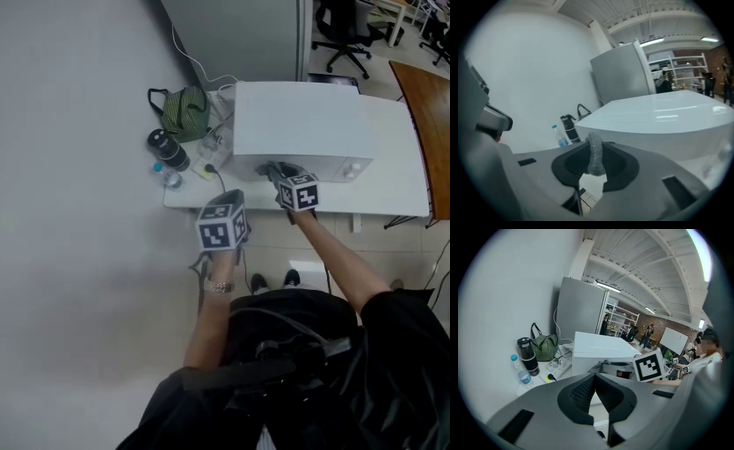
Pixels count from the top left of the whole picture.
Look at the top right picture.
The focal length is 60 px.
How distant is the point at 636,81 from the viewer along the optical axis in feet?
1.677

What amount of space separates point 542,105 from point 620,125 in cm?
50.0

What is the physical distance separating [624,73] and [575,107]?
1.814 feet

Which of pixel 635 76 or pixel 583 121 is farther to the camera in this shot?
pixel 635 76

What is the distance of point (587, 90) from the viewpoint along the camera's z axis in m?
0.720

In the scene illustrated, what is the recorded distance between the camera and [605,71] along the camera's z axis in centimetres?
61.0

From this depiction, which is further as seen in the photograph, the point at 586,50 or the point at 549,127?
the point at 586,50

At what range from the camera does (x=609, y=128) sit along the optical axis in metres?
0.126

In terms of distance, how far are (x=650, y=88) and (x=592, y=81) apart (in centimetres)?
66.1

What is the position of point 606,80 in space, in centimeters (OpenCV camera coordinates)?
(10.6, -31.0, 63.9)

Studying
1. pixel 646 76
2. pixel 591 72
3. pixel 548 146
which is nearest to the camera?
pixel 548 146

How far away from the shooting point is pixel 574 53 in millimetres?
637

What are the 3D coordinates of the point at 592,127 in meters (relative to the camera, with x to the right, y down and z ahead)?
(-0.010, 0.041, 0.151)

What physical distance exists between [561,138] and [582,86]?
1.748 feet

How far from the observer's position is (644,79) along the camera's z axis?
0.465 meters

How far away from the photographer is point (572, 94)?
0.581 metres

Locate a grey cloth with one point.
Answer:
[595, 154]

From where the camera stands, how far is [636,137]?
0.092 meters
